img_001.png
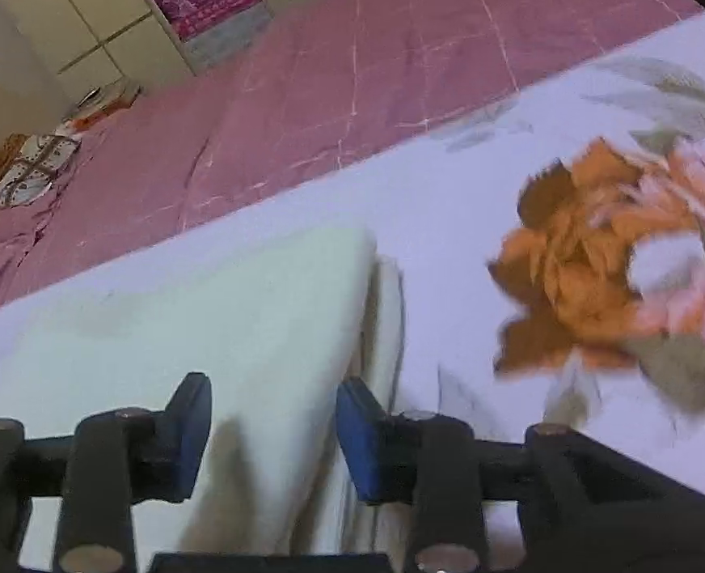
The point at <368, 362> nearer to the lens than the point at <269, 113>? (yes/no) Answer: yes
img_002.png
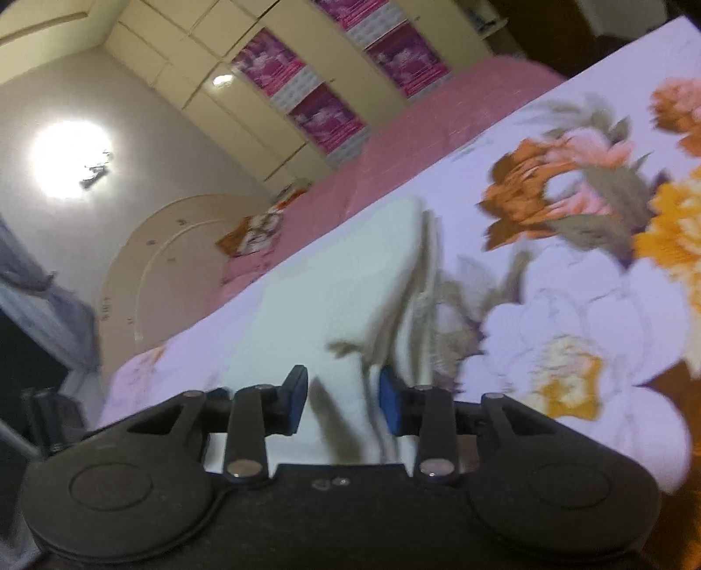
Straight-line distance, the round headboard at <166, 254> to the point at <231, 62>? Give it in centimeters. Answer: It's about 151.2cm.
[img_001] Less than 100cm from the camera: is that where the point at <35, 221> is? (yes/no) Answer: no
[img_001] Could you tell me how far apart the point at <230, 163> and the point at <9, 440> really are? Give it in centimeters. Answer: Roughly 105.2cm.
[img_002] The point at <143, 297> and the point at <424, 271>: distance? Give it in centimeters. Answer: That's roughly 164.6cm.
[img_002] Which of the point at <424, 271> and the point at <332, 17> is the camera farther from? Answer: I'd go with the point at <332, 17>.
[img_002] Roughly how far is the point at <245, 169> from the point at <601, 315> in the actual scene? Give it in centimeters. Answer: I get 278.5cm.
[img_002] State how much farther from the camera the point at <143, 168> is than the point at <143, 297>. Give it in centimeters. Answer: It's 26.8cm deeper.
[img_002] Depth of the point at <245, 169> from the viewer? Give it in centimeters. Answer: I'd say 249.2cm.
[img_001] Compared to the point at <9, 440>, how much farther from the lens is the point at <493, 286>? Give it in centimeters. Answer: The gap is 14.4cm.
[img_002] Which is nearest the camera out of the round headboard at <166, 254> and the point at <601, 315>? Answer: The point at <601, 315> is closer to the camera.
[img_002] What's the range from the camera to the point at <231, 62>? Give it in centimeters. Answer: Roughly 184.0cm from the viewpoint.
